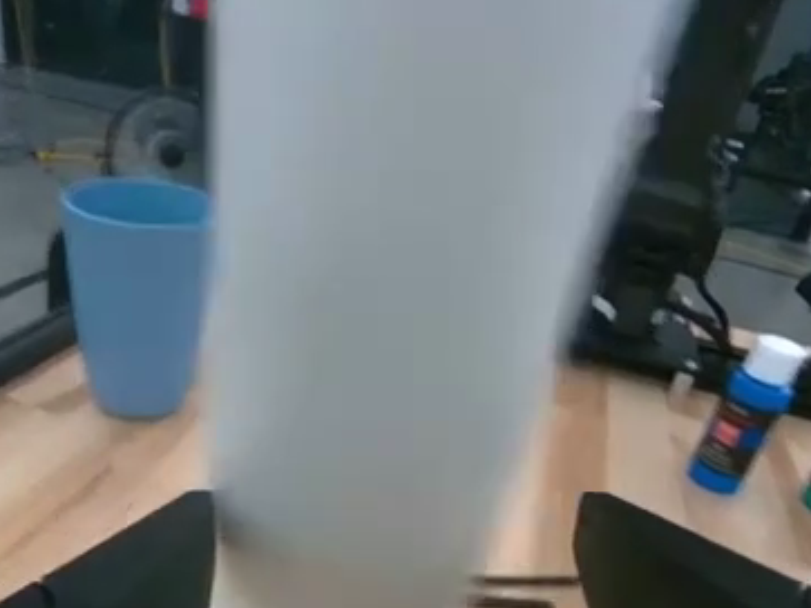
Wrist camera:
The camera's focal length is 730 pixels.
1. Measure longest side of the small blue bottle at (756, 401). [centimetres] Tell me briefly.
I'd say 10.2 cm.
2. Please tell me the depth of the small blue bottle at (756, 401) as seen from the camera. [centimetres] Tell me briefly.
Maybe 42.6 cm.
